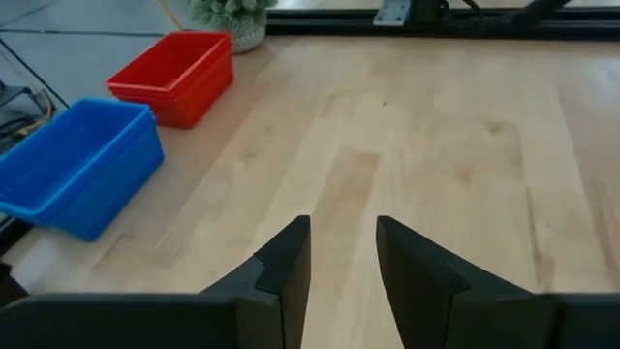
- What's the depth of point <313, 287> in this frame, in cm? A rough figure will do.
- The camera is 26 centimeters from point <313, 287>.
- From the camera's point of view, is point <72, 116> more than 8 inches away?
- Yes
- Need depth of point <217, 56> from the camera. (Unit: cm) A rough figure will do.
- Close to 44 centimeters.
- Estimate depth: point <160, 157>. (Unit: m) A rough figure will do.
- Roughly 0.39 meters.
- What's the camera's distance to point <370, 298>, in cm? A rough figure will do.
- 25 centimeters or so.
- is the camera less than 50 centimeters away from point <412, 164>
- Yes
